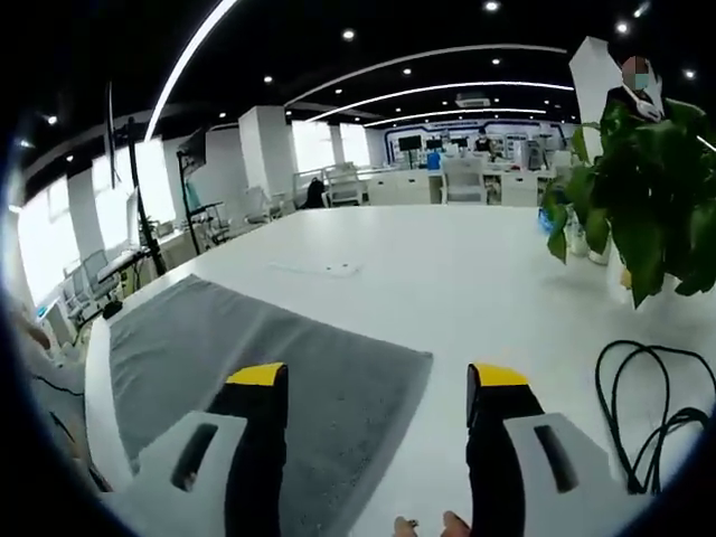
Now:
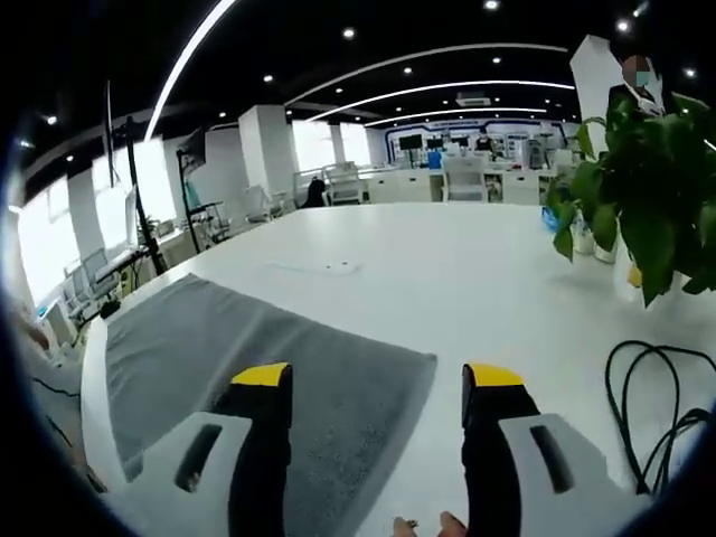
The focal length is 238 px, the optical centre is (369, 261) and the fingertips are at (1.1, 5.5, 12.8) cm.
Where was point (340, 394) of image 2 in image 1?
[342, 390]
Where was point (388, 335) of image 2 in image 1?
[388, 334]
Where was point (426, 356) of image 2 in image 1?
[422, 354]
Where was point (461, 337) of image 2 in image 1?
[458, 336]
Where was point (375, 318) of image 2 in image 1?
[374, 318]
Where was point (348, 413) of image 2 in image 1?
[349, 408]
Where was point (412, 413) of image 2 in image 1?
[409, 408]
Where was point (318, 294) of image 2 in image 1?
[319, 295]
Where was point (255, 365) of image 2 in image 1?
[252, 365]
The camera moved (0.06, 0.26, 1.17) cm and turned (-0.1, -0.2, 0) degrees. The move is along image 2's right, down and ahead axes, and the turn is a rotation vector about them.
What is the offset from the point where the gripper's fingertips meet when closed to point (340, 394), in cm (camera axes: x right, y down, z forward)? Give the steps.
In image 1: (342, 390)
Lens distortion: too large to triangulate
Depth ≈ 19.1 cm
Right of the camera ≈ -2.7 cm
Down from the camera ≈ 12.2 cm
Offset = (right, down, depth) − fingertips = (-2.7, 12.2, 19.1) − (1.1, 5.5, 12.8) = (-3.8, 6.7, 6.3) cm
Between the fingers? no
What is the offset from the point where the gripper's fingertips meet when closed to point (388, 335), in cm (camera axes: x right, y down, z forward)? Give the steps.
In image 1: (388, 334)
Lens distortion: small
Corrected for the turn = (388, 334) rotated by (0.1, 0.2, 0) degrees = (389, 334)
Parallax in x = 389 − 388 = 1 px, too small to triangulate
Depth ≈ 25.9 cm
Right of the camera ≈ 2.1 cm
Down from the camera ≈ 8.4 cm
Offset = (right, down, depth) − fingertips = (2.1, 8.4, 25.9) − (1.1, 5.5, 12.8) = (1.0, 2.9, 13.1) cm
Between the fingers? no
